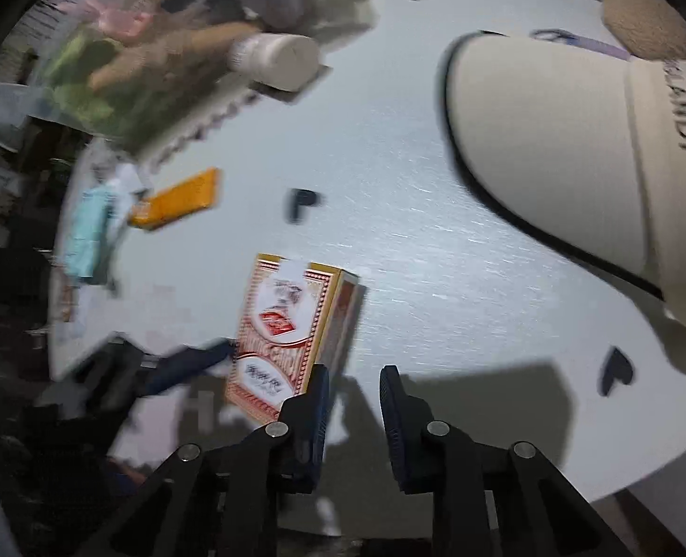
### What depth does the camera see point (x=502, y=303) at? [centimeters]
10.8 centimetres

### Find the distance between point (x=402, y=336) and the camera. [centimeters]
12.2 centimetres

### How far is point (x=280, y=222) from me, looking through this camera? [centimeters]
15.8 centimetres

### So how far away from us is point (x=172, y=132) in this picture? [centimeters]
23.9 centimetres

